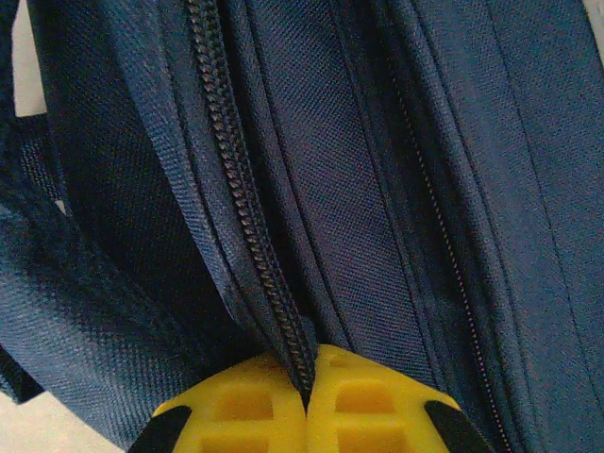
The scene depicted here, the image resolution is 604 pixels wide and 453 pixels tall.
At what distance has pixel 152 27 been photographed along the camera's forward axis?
0.06 meters

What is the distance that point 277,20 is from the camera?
8.7 cm

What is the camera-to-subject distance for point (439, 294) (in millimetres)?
110

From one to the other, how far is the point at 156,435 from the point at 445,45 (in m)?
0.11

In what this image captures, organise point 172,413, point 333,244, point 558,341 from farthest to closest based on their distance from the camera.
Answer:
point 558,341
point 333,244
point 172,413

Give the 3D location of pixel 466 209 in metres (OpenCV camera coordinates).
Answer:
(0.046, -0.004, 0.103)

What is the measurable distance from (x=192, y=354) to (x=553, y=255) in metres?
0.13

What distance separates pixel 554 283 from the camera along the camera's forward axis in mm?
130

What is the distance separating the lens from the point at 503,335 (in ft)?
0.37

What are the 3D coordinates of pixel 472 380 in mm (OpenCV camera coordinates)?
(54, 49, 117)

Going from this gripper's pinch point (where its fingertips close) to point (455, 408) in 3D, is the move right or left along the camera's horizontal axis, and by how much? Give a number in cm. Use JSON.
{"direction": "right", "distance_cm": 2.4}

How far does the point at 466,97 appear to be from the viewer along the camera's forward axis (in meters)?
0.10

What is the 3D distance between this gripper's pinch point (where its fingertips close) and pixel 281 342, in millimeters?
27

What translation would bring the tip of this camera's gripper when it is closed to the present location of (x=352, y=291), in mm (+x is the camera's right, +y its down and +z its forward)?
(11, -18, 2)

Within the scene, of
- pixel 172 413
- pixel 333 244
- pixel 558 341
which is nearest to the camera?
pixel 172 413

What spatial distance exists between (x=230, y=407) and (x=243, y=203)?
0.04 m

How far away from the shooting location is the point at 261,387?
0.235 ft

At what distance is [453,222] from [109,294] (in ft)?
0.29

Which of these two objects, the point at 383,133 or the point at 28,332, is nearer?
the point at 28,332

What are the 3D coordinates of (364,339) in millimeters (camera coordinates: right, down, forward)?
(17, 30, 99)

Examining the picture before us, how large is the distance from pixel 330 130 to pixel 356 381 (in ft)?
0.19

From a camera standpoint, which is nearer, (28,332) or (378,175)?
(28,332)

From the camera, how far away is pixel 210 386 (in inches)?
2.77

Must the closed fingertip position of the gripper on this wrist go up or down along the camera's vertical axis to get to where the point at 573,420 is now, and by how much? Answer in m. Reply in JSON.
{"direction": "down", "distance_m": 0.040}

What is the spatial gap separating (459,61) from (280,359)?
9.3cm

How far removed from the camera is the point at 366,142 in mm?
99
